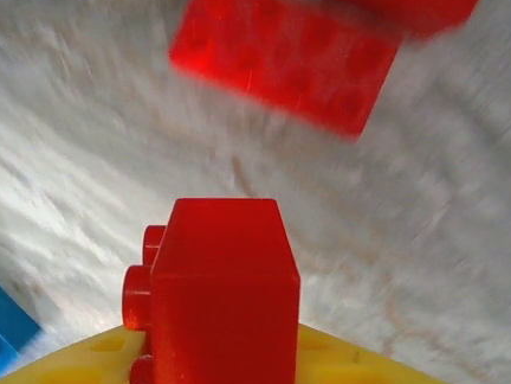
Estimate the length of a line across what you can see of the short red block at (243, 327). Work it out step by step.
True span: about 1.9 cm
Endpoints: (150, 327), (296, 327)
Span in pixels = 296 - 150 = 146 px
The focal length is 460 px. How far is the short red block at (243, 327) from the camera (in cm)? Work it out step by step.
Distance = focal length * true span / span in pixels = 460 * 1.9 / 146 = 6.0 cm
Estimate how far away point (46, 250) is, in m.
0.169
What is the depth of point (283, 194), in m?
0.162
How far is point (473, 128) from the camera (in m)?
0.156
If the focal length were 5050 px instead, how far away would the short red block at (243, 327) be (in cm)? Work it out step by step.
Distance = focal length * true span / span in pixels = 5050 * 1.9 / 146 = 65.7 cm
